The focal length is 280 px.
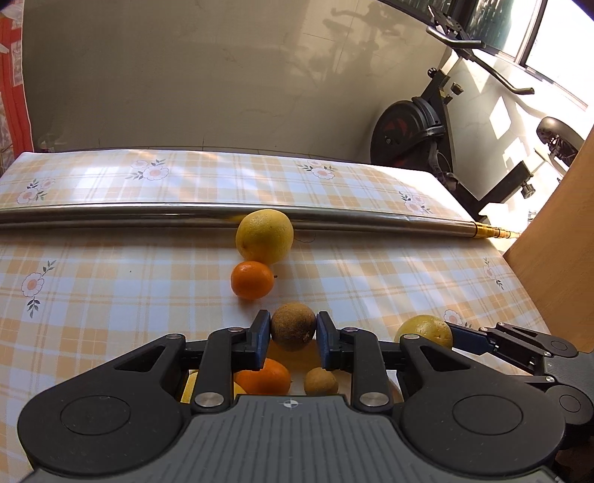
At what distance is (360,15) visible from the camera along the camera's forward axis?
1.018 meters

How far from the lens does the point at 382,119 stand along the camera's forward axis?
4.414 feet

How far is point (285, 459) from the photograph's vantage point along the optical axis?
0.041 metres

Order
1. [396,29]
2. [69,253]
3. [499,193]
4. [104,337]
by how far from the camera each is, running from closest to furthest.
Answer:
[104,337] < [69,253] < [499,193] < [396,29]

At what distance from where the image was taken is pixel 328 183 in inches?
17.67

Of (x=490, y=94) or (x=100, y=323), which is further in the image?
(x=490, y=94)

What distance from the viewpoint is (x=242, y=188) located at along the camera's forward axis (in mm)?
382

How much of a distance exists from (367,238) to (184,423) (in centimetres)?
34.4

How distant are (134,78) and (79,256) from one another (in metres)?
1.231

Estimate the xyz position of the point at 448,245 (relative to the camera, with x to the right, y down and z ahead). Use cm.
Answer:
(25.1, 0.4, 41.5)

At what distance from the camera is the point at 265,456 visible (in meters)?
0.042

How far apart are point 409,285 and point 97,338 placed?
34.5cm

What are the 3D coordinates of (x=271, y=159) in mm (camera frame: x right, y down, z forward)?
(-44, -141, 466)

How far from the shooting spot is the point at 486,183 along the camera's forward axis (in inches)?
41.40

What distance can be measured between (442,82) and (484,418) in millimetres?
1313

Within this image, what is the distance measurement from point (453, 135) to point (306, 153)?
2.725ft

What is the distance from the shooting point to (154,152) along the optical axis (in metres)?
0.401

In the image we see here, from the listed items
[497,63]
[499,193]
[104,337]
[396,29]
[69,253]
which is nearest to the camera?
[104,337]

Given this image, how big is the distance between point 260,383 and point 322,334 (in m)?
0.088

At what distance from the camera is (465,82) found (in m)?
1.084

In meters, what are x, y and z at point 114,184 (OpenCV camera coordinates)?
(-0.253, -0.081, 0.324)

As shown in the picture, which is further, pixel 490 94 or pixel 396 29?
pixel 396 29

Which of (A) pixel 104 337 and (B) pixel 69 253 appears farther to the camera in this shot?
(B) pixel 69 253
